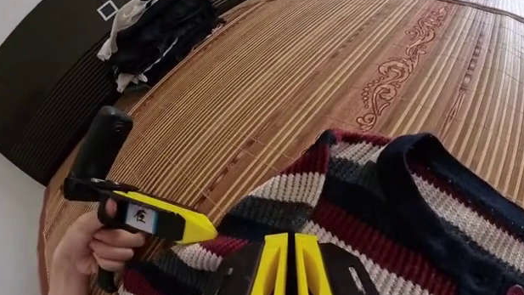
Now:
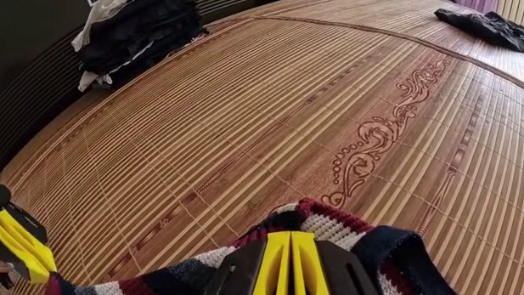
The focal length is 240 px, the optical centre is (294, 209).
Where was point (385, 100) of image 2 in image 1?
[397, 45]
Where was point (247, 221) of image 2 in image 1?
[298, 149]
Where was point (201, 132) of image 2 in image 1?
[246, 97]
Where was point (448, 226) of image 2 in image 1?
[466, 128]
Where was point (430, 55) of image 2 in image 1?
[432, 5]
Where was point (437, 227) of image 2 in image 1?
[457, 130]
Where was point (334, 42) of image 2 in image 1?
[344, 8]
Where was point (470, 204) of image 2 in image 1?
[482, 112]
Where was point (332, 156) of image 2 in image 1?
[360, 90]
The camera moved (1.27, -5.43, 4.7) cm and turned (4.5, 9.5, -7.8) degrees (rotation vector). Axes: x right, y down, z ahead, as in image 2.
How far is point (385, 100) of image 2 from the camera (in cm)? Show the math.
Same point in image 1: (397, 45)
Lens distortion: too large to triangulate
Depth ≈ 27.0 cm
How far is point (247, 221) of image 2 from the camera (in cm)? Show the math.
Same point in image 1: (298, 149)
Lens distortion: small
Corrected for the turn = (298, 149) rotated by (-4.5, -9.5, 7.8) degrees = (265, 167)
Disparity in y = 167 - 221 = -54 px
Pixels from centre = 167 - 209 = -42 px
Depth = (focal length × move down - pixels from centre × move ahead) / disparity = (240 × (-5.43) - (-42) × 4.7) / (-54) = (-1303.2 - (-197.4)) / (-54) = -1105.8 / (-54) = 20.5 cm
